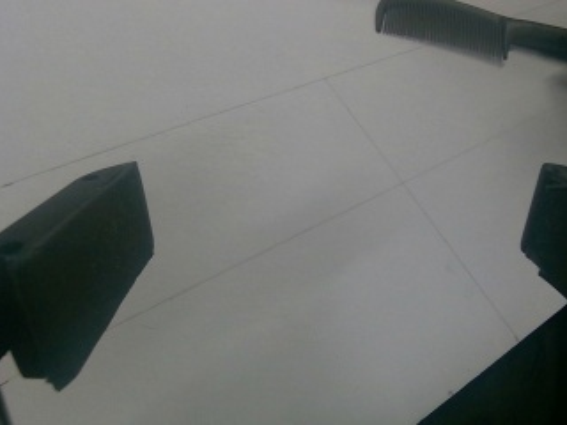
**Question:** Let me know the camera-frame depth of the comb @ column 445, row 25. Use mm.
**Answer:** Roughly 301 millimeters.

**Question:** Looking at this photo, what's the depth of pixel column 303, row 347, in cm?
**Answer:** Roughly 18.3 centimeters.

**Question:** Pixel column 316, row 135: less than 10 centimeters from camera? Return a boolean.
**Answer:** False

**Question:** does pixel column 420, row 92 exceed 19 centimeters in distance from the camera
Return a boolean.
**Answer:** True

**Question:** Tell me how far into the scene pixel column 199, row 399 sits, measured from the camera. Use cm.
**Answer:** Roughly 17.0 centimeters.

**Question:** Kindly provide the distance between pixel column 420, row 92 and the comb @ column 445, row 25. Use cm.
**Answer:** Roughly 8.1 centimeters.

